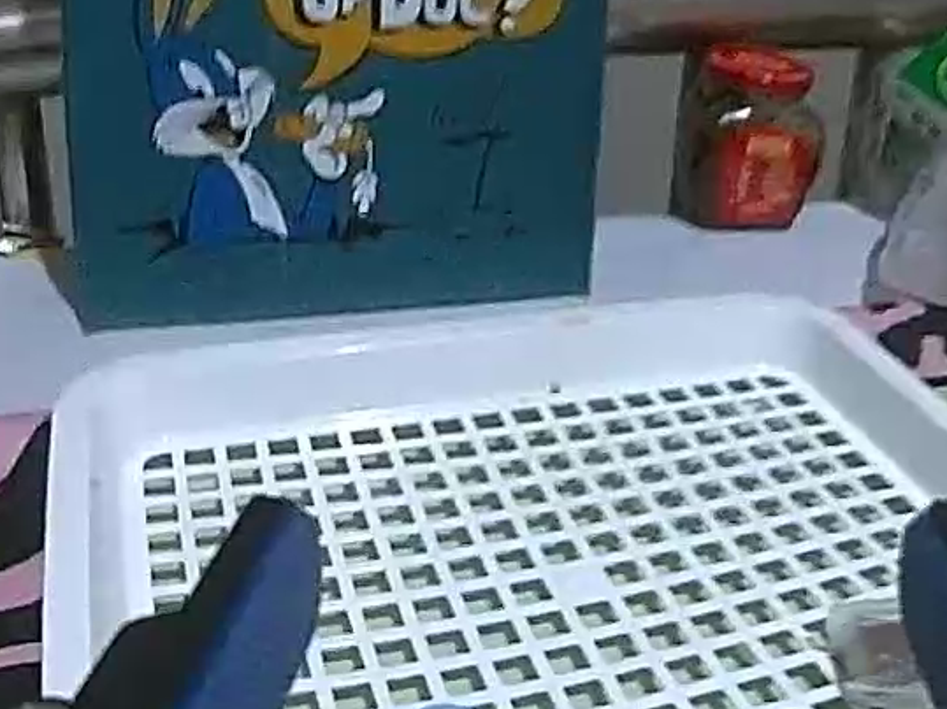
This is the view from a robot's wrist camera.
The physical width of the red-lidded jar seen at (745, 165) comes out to 0.09 m.
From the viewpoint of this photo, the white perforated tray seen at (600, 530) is 0.36 m away.
